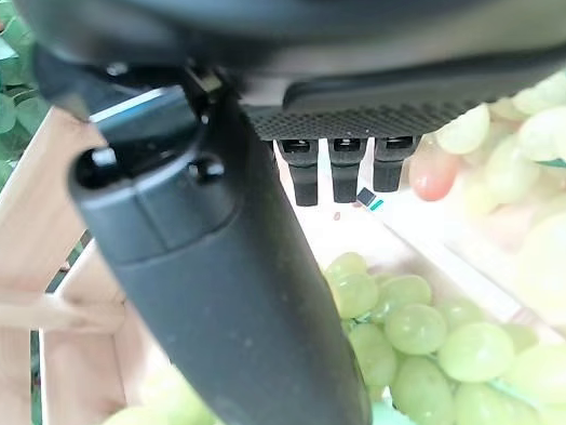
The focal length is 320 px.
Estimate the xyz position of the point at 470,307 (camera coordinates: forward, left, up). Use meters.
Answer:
(0.130, -0.076, -0.038)

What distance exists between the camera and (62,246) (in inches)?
9.79

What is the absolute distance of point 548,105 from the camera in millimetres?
132

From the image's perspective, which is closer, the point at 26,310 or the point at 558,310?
the point at 558,310

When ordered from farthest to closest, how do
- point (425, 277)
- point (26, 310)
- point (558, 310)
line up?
1. point (26, 310)
2. point (425, 277)
3. point (558, 310)

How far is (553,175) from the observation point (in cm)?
12.6

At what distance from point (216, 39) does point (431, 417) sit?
0.127 m

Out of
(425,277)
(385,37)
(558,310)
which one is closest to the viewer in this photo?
(385,37)

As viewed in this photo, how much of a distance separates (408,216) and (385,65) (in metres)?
0.156

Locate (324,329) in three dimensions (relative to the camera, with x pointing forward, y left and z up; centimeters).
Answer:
(7.0, -0.9, -2.5)

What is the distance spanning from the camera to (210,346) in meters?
0.061

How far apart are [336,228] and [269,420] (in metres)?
0.170

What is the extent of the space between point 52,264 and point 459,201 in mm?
273

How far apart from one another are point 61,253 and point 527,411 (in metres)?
0.284

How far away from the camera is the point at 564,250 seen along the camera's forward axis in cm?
11.3

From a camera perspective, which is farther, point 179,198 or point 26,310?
point 26,310

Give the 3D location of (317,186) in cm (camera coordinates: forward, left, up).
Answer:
(15.9, -1.6, 1.3)

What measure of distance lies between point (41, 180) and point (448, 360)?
10.13 inches

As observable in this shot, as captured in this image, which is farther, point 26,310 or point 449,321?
point 26,310

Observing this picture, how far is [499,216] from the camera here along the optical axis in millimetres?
145

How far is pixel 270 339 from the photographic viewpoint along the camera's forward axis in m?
0.063

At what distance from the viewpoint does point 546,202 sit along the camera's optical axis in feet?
0.419

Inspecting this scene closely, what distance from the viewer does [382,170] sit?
0.147 m
